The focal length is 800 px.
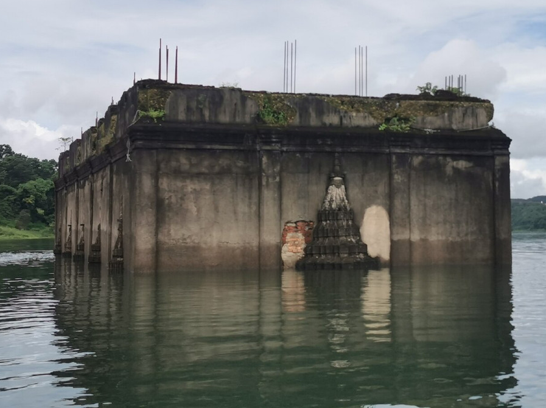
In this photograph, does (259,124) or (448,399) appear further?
(259,124)

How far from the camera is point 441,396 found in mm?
5873

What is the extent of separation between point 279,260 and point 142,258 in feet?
10.2

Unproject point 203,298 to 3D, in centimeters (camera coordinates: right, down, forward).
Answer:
(-109, 147, 1252)

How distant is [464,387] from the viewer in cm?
616

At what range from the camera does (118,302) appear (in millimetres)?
12182

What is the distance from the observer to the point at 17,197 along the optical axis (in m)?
77.8

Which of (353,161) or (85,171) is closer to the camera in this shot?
(353,161)

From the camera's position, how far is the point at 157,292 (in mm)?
13517

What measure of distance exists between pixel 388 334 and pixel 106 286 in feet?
25.5

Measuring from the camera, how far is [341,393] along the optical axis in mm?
5961

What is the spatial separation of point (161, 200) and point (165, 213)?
0.31 m

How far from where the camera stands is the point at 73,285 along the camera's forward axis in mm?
15738

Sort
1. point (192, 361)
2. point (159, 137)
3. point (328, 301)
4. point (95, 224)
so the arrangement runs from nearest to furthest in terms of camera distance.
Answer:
point (192, 361) < point (328, 301) < point (159, 137) < point (95, 224)

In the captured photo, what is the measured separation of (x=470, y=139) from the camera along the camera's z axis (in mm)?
19520

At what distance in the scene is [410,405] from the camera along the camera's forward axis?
18.5 feet

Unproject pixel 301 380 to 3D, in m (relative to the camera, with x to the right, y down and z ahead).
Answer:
(0.23, 1.41, 6.41)

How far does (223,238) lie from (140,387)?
38.2ft

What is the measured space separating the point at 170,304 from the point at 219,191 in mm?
6505

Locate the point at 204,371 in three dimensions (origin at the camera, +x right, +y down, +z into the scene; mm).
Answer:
(-573, 1414, 6780)

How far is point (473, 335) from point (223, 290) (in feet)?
19.5

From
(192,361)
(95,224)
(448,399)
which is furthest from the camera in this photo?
(95,224)
